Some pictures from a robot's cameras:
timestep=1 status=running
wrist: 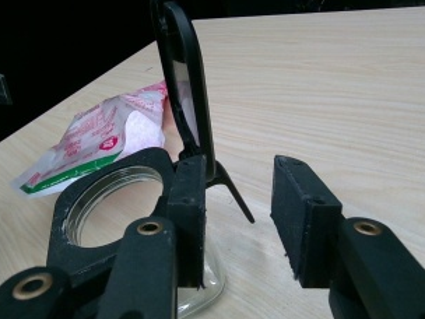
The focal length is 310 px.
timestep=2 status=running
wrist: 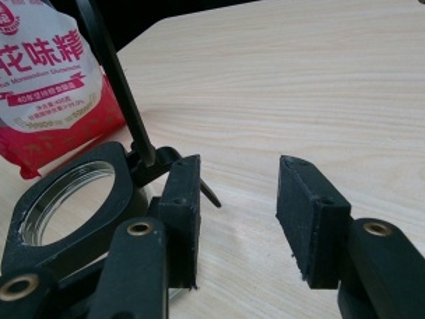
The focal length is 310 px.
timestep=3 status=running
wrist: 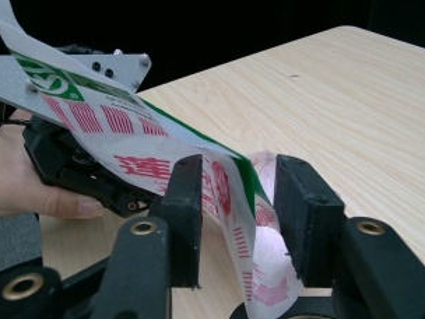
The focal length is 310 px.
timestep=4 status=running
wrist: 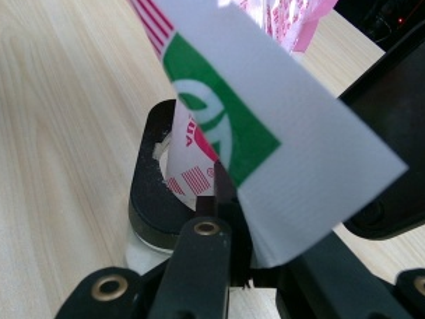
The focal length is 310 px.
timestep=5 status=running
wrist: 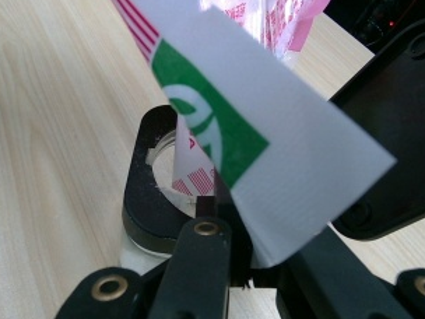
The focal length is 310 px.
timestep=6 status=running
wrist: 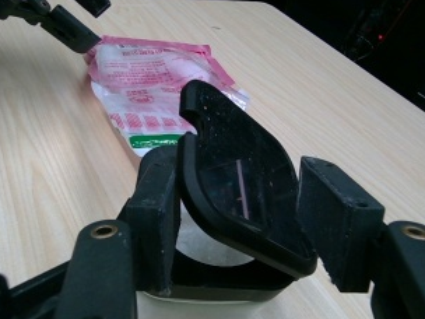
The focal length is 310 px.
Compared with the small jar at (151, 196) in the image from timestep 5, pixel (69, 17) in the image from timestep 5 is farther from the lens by 0.20 m.
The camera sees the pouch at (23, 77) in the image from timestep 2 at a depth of 0.27 m.
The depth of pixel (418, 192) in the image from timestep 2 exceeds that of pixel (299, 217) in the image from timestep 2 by 0.09 m.
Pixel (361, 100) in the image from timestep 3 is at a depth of 0.40 m.
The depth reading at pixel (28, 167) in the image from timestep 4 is 0.20 m.
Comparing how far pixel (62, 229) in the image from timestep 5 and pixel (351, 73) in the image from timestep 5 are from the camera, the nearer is pixel (62, 229) in the image from timestep 5.
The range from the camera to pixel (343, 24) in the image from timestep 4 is 0.53 m.
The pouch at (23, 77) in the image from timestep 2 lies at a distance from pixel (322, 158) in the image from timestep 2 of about 0.27 m.
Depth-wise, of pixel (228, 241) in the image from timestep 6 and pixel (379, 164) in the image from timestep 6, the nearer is pixel (228, 241) in the image from timestep 6.
